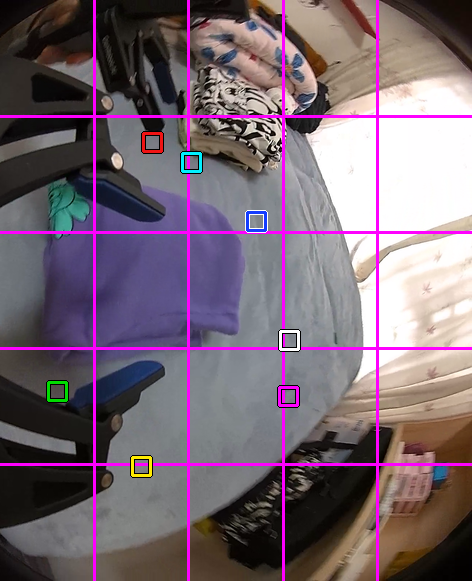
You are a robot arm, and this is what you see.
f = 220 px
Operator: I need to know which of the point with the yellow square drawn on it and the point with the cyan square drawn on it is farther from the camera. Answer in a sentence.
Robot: The point with the cyan square drawn on it is further away.
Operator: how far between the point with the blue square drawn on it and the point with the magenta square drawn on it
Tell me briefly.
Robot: About 46.2 centimetres apart.
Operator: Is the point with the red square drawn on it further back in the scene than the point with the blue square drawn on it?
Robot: No.
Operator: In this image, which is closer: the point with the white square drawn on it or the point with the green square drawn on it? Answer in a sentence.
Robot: Pretty sure it's the point with the green square drawn on it.
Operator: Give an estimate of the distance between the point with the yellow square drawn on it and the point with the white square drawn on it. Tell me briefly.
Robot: Just about 44.7 centimetres.
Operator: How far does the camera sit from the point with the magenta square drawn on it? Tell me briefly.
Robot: Approximately 50.0 centimetres.
